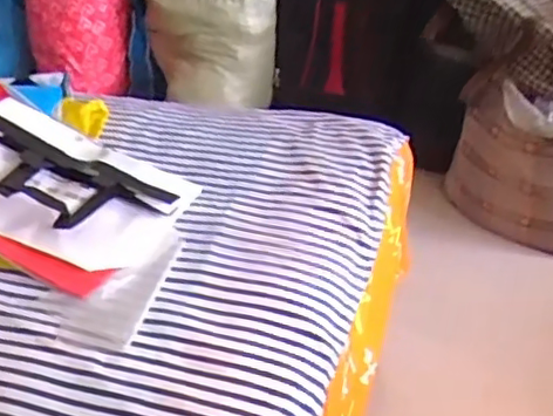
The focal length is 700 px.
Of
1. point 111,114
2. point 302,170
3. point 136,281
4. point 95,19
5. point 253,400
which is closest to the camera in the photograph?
point 253,400

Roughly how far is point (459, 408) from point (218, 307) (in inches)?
31.83

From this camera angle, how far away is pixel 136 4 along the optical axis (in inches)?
74.70

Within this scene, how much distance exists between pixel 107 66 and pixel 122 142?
37.97 inches

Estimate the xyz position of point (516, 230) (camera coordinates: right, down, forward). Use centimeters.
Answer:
(55.8, 5.3, 165.8)

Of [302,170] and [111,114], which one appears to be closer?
[302,170]

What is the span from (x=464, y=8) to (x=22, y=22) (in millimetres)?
1195

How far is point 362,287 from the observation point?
94.9cm

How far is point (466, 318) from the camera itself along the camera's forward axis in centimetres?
156.2

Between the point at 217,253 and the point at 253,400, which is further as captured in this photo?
the point at 217,253

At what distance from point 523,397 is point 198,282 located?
0.902 meters

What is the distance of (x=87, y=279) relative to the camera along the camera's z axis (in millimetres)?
907

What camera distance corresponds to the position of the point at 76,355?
81.8 centimetres

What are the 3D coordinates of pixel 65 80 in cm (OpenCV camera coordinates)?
(-36.3, -21.8, 120.6)

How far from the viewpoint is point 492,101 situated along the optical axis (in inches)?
65.57

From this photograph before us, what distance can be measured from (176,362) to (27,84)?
2.031ft

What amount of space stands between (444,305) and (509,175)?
315 mm

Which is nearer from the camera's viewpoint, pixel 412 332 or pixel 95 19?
pixel 412 332

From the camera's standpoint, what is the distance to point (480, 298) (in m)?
1.578

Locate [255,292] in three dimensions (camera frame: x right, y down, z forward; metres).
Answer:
(-0.026, 0.108, 0.899)

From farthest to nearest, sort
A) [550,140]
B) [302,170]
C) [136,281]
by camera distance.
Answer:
[550,140], [302,170], [136,281]

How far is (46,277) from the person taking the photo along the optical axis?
2.979 ft

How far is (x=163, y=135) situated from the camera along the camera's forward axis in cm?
117.9
